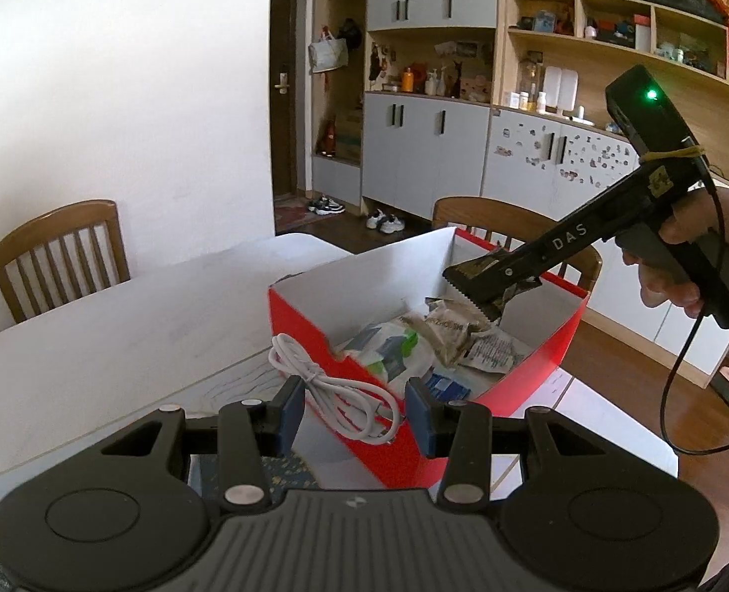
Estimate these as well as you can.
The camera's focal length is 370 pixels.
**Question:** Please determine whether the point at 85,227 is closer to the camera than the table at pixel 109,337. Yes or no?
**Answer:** no

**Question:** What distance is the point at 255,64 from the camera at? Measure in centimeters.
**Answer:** 109.7 cm

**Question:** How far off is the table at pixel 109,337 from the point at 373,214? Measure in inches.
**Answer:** 99.0 in

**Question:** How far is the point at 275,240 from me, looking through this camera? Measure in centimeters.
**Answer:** 70.5 cm

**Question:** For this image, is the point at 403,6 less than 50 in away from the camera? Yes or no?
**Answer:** no

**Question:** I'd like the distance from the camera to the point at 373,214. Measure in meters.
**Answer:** 2.810 m

